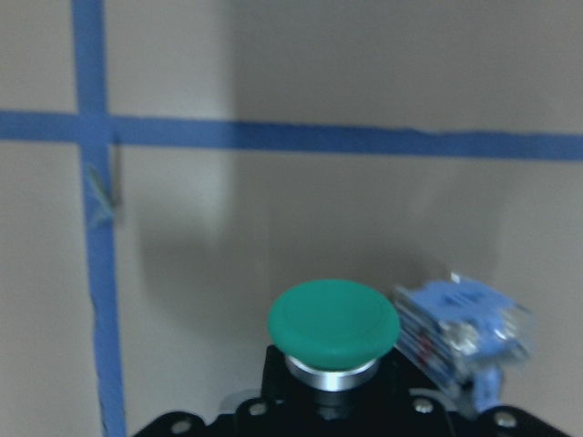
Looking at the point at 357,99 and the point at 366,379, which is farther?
the point at 357,99

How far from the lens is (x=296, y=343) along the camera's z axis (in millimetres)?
122

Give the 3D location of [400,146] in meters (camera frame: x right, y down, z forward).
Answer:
(0.042, -0.029, 0.166)

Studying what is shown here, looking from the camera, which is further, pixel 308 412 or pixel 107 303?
pixel 107 303

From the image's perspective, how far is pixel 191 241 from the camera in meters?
0.17

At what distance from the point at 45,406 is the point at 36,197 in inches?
3.78

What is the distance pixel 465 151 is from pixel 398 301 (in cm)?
6.5

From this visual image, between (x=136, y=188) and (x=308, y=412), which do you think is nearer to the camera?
(x=308, y=412)

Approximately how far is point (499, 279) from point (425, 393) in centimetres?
8.5

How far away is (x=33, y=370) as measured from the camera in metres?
0.18

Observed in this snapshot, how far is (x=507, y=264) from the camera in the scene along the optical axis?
0.18 metres

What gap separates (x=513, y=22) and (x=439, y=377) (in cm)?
13.2

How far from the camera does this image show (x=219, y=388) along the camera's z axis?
191mm

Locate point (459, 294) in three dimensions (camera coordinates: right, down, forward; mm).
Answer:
(64, 29, 162)

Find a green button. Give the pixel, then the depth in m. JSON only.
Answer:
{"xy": [333, 323], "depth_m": 0.126}

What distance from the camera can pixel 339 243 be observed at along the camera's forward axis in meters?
0.17

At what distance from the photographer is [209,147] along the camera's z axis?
16.4 cm

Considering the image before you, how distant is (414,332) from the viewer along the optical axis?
15.8cm
